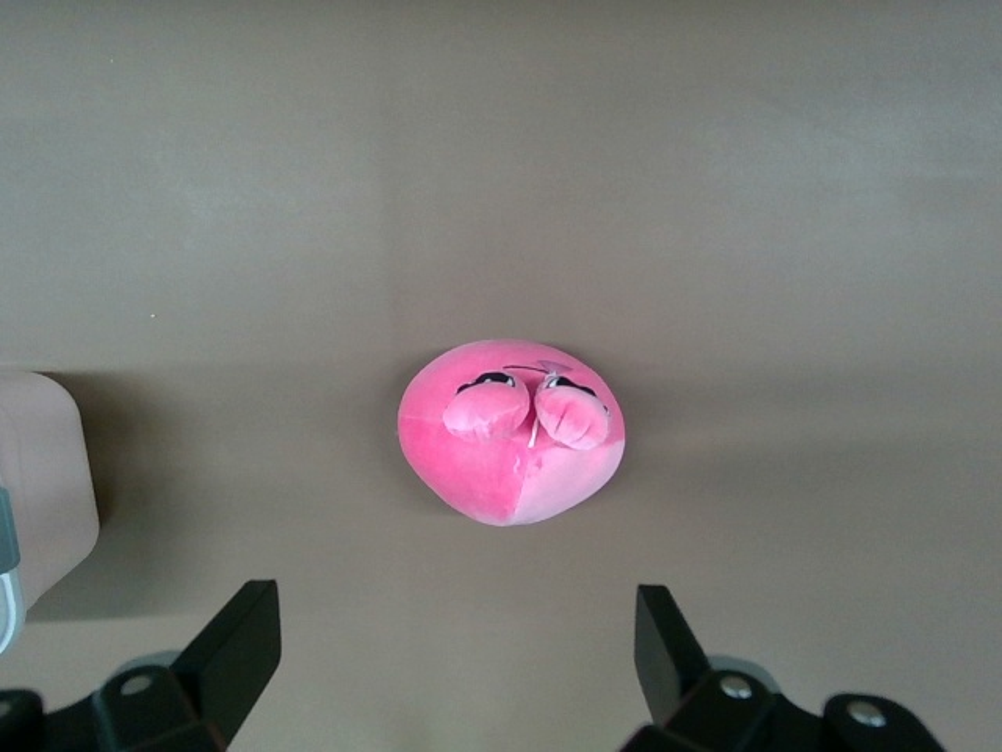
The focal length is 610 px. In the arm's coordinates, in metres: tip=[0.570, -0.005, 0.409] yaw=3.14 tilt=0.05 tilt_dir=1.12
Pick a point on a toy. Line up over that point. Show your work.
Toy: pixel (467, 430)
Going straight down, the gripper lands at: (491, 419)
Offset right in the picture ≈ -0.016 m
Offset up in the picture ≈ -0.009 m
Picture right, in the arm's axes = (cos(yaw), sin(yaw)) = (cos(3.14), sin(3.14)) = (-1.000, 0.002)
Picture up, in the arm's axes = (-sin(yaw), cos(yaw)) = (-0.002, -1.000)
Move = offset right × picture right + offset up × picture up = -0.016 × (-1.000, 0.002) + (-0.009) × (-0.002, -1.000) = (0.016, 0.009) m
Goal = tip + move = (0.570, -0.005) + (0.016, 0.009) = (0.586, 0.004) m
Distance to move = √(0.016² + 0.009²) = 0.018 m
Lined up before moving (within 0.02 m)? 0.018 < 0.02, so yes
